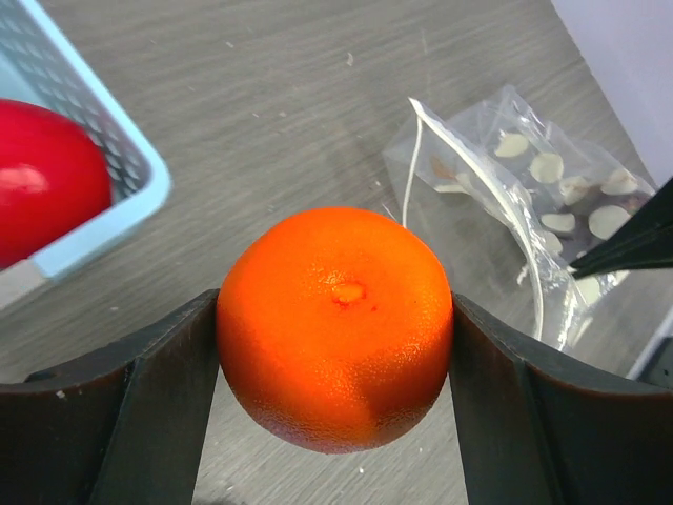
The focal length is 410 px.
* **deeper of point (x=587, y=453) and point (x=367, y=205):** point (x=367, y=205)
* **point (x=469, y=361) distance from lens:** 11.6 centimetres
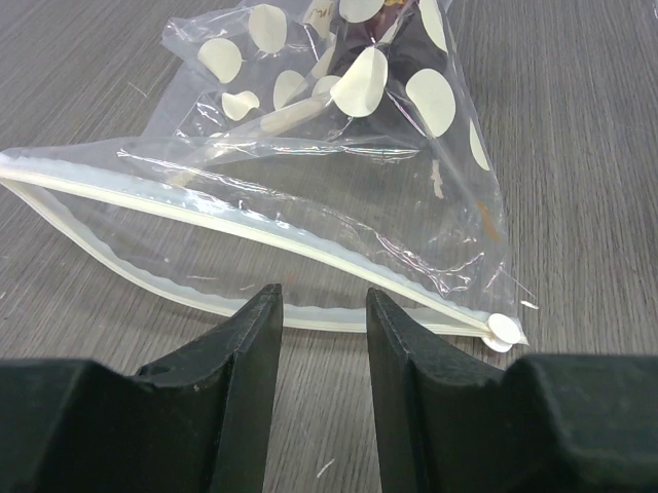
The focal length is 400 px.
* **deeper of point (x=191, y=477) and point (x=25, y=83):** point (x=25, y=83)
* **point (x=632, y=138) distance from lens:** 25.6 centimetres
